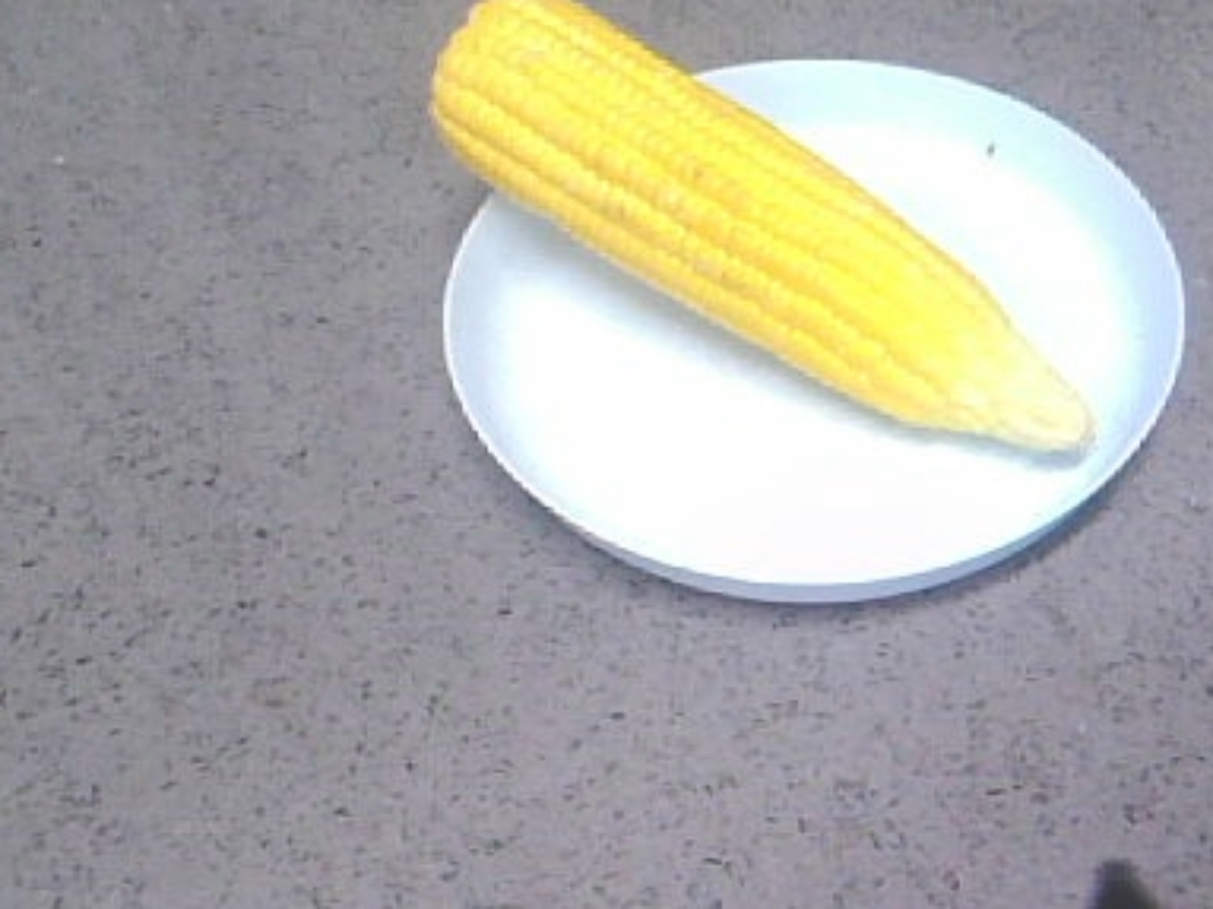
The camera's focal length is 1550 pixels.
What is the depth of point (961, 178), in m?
0.43
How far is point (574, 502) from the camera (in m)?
0.36
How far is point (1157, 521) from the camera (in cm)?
37.0
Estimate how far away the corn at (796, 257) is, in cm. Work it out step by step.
Physical span ≈ 17.9 cm
Endpoints: (449, 41), (1088, 439)
Apparent span = √((1088 − 449)² + (439 − 41)²) = 753 px
Depth = focal length × physical span / apparent span = 1550 × 17.9 / 753 = 36.8 cm
